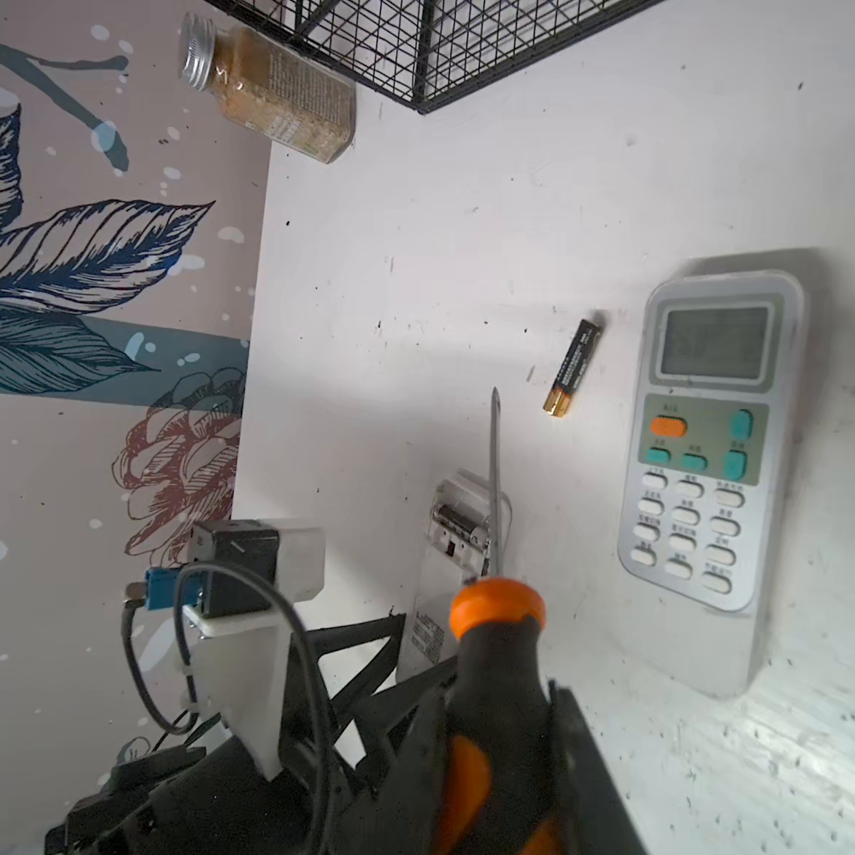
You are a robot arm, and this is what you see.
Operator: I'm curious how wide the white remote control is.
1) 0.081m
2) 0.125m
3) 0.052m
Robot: 3
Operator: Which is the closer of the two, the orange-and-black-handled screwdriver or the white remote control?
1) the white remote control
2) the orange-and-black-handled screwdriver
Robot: 2
